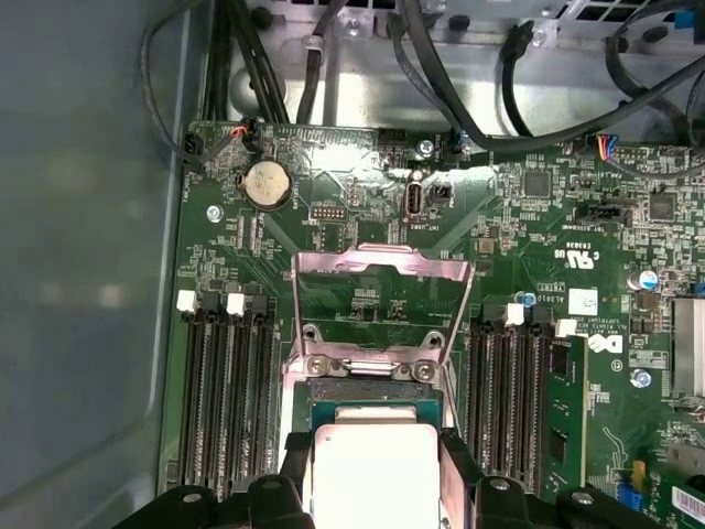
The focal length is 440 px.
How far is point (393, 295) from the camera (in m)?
0.20
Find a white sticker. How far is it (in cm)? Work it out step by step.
Pixel: (581, 298)
Opposite edges: (568, 302), (597, 302)
Apparent size = 597 - 568 = 29 px
True size: about 1.3 cm
Depth = focal length * true size / apparent size = 440 * 1.3 / 29 = 19.7 cm
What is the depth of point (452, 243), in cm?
19.8
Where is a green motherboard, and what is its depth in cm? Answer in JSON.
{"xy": [564, 236], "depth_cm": 19.8}
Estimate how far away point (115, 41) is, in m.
0.14
